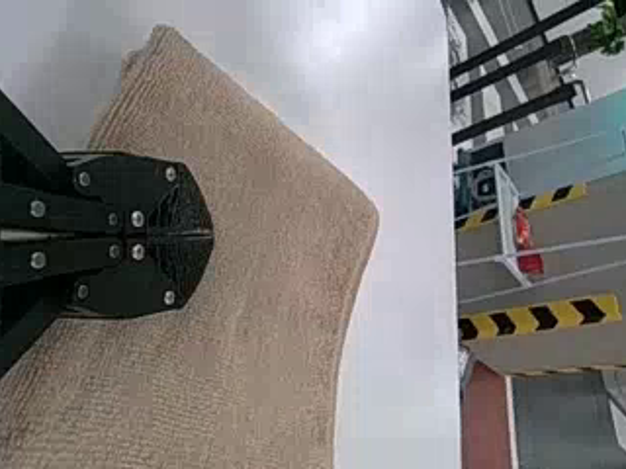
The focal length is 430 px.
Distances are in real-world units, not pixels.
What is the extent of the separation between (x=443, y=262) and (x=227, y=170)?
27.6cm

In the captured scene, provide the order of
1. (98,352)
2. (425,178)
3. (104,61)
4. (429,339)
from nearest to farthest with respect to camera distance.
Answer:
(98,352) < (104,61) < (429,339) < (425,178)

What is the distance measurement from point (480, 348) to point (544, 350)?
0.32 meters

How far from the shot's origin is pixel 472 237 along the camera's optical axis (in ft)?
7.51

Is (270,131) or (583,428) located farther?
(583,428)

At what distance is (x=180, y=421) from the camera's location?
187mm

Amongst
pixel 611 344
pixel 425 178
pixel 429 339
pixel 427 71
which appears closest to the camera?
pixel 429 339

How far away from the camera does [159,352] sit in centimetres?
18.9

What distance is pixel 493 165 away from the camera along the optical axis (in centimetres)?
197.1

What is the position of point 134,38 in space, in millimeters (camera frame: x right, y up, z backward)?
(-94, 104, -234)

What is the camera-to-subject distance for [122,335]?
181 millimetres

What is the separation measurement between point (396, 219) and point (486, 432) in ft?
7.75

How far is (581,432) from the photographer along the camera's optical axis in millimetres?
3730

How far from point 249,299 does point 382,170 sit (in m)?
0.21

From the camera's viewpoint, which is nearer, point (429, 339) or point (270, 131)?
point (270, 131)

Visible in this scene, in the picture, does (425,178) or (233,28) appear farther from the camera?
(425,178)

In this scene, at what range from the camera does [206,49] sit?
10.64 inches

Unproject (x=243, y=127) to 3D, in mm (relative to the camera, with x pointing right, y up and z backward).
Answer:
(-38, 60, -243)

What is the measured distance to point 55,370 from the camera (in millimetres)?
162

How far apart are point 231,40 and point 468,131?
197.9cm

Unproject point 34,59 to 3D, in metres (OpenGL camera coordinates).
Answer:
(-0.119, 0.076, -0.194)

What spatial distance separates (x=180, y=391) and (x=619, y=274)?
2007mm

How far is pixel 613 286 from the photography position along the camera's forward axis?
5.493ft
